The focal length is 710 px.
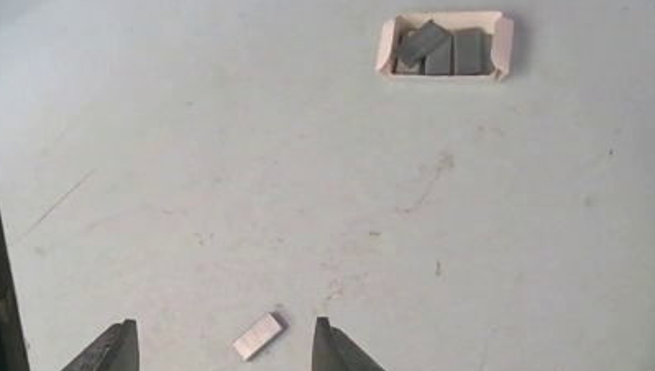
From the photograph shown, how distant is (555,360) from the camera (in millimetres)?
337

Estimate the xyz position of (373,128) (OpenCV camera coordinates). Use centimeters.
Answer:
(2.3, -3.0, 39.6)

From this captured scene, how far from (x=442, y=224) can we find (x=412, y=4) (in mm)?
129

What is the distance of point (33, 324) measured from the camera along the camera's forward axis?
407 mm

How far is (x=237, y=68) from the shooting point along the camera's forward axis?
43.0cm

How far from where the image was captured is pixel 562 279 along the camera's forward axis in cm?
34.8

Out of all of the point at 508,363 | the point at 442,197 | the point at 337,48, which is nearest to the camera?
the point at 508,363

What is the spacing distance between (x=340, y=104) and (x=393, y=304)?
4.60 inches

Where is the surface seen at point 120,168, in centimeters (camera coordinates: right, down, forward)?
(-12.8, -1.1, 42.8)

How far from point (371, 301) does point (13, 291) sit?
228 millimetres

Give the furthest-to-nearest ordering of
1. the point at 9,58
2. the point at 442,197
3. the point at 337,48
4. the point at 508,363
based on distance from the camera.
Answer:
1. the point at 9,58
2. the point at 337,48
3. the point at 442,197
4. the point at 508,363

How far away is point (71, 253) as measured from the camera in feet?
1.37

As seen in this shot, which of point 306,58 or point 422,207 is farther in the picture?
point 306,58

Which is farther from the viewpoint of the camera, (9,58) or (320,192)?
(9,58)

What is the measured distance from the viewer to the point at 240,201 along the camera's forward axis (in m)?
0.40

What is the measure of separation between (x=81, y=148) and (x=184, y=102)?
2.94 inches

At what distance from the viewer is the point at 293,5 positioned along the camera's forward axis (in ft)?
1.43

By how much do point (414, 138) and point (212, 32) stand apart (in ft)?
0.48

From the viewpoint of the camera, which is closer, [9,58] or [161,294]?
[161,294]

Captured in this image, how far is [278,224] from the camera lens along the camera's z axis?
39.1 cm

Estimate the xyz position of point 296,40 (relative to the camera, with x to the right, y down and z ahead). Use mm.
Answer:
(-20, -84, 427)

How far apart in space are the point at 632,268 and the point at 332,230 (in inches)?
5.63

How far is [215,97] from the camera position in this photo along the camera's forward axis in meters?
0.43
